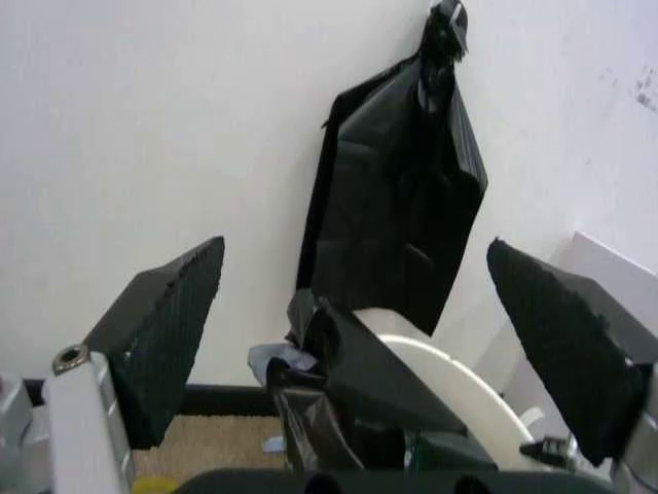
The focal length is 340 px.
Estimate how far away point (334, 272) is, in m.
0.57
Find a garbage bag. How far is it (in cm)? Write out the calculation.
Position in the image: (401, 179)
Opposite edges: (326, 130), (487, 181)
Span in the image = sqrt((487 - 326)^2 + (181 - 130)^2) = 169 px
Actual span ≈ 26.4 cm
Distance from the camera = focal length * actual span / span in the image = 340 * 26.4 / 169 = 53.1 cm
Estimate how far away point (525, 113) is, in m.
0.64
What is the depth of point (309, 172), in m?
0.55
